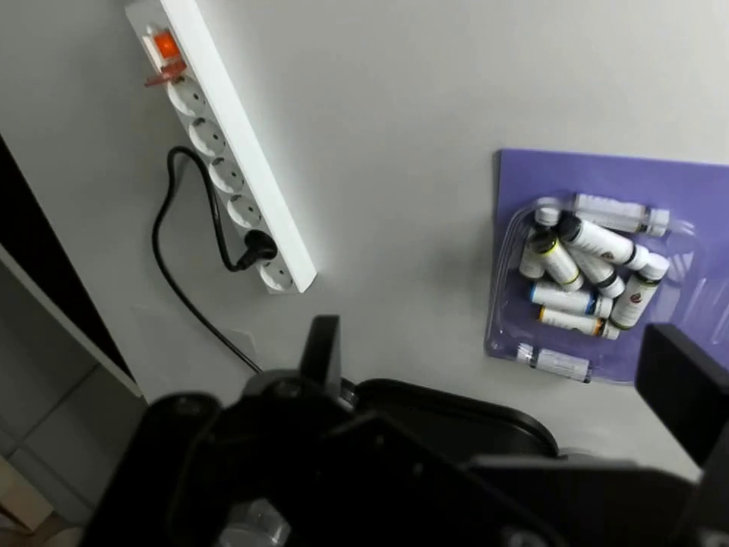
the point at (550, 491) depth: 9 cm
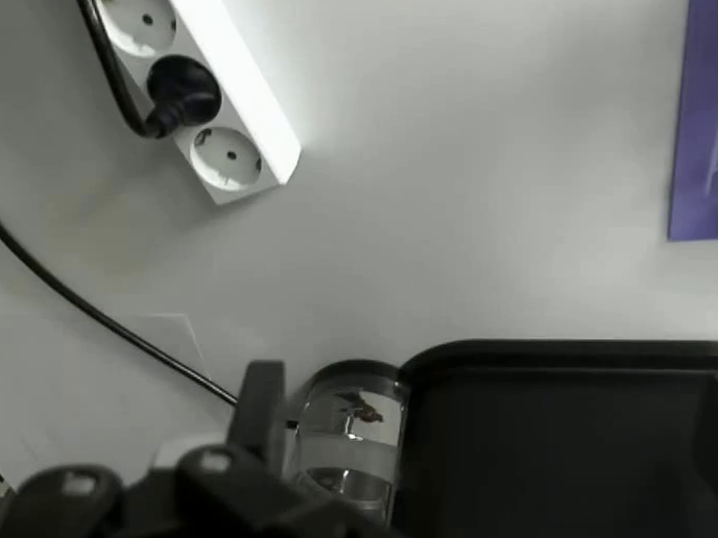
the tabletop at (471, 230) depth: 47 cm
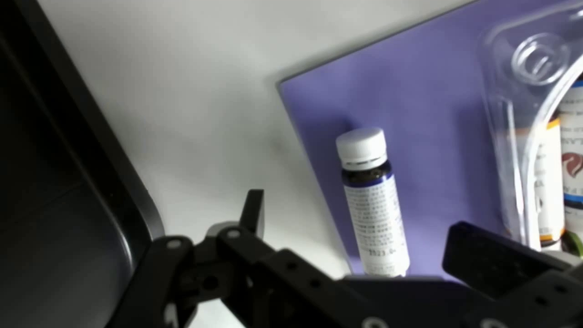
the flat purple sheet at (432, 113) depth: 16 cm
